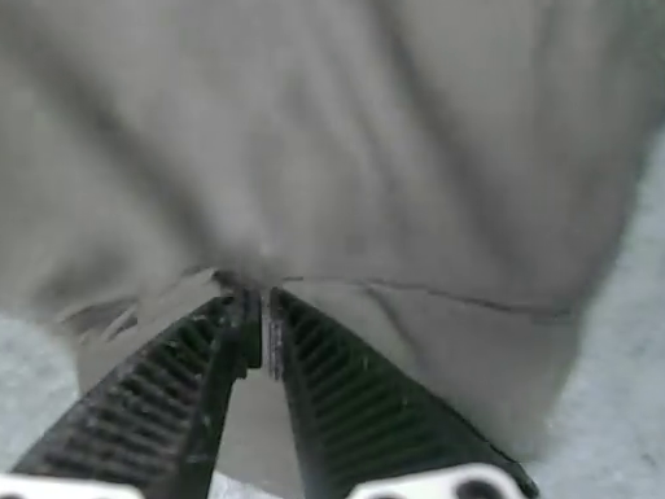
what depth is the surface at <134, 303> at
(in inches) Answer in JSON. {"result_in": 6.2}
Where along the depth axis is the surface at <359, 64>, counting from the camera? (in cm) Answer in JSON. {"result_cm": 13.8}
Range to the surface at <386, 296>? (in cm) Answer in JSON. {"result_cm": 15.9}
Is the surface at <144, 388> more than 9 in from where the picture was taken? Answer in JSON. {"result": false}
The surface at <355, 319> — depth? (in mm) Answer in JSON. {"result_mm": 161}
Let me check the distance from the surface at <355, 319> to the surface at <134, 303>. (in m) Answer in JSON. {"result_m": 0.061}
